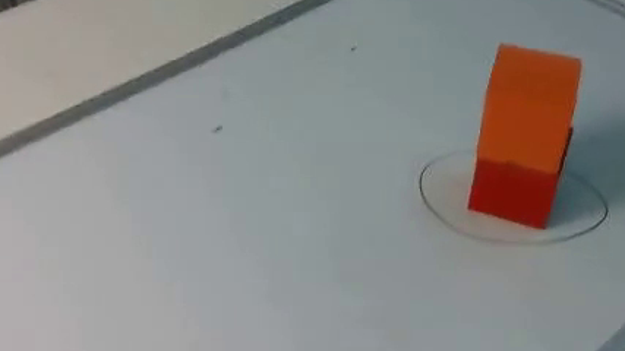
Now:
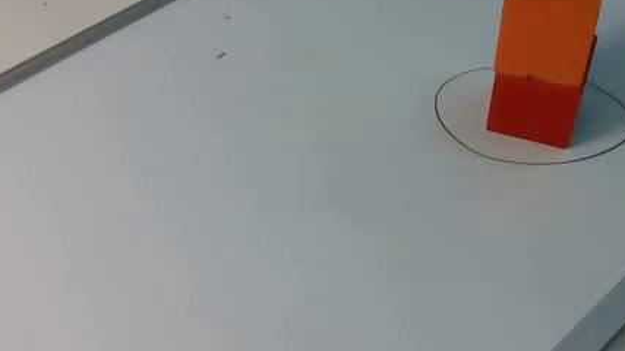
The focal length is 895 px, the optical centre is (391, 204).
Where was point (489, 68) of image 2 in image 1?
[472, 152]
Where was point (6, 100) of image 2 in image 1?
[4, 166]
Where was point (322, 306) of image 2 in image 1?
out of view
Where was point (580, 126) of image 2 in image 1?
[556, 210]
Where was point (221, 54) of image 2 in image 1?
[217, 129]
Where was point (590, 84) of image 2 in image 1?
[566, 171]
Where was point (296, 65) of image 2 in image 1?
[287, 142]
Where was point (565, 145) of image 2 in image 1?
[542, 227]
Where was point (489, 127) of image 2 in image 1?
[471, 207]
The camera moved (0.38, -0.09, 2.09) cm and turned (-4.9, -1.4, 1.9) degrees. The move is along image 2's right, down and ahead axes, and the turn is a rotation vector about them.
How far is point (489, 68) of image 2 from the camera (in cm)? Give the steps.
Match in image 1: (472, 152)
Lens distortion: small
With the camera's turn undone = (472, 152) rotated by (4.9, 1.4, -1.9) degrees = (492, 71)
Disparity in x = 492 - 489 = 3 px, too small to triangulate
Depth ≈ 58.5 cm
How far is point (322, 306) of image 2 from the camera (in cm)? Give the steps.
Match in image 1: out of view, so can't triangulate
Depth ≈ 46.0 cm
